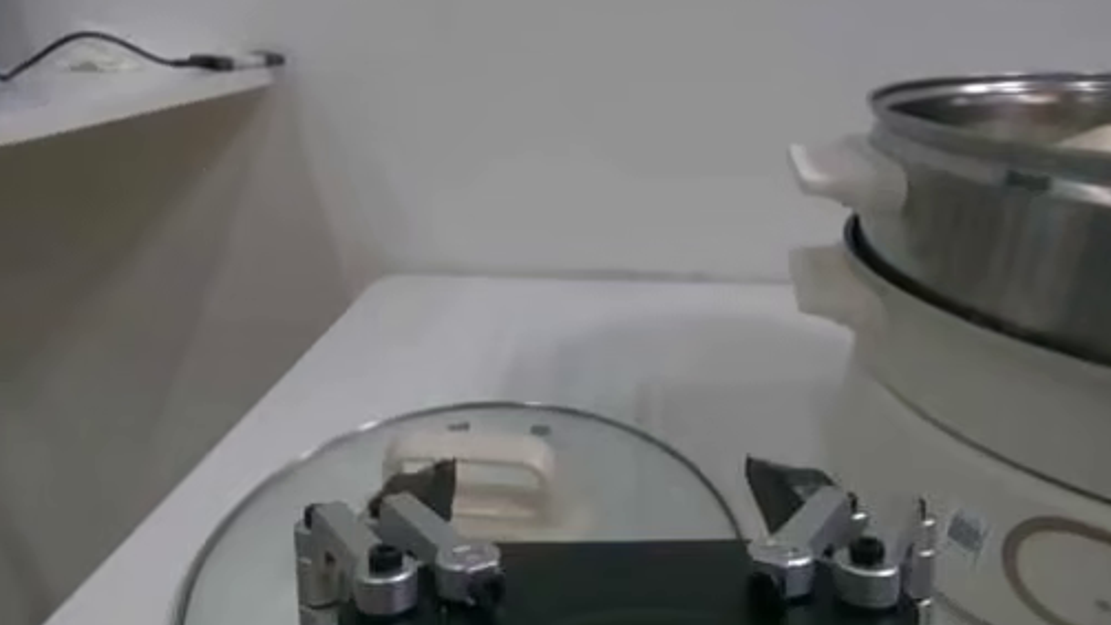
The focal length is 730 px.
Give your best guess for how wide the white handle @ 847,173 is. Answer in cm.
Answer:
4.4 centimeters
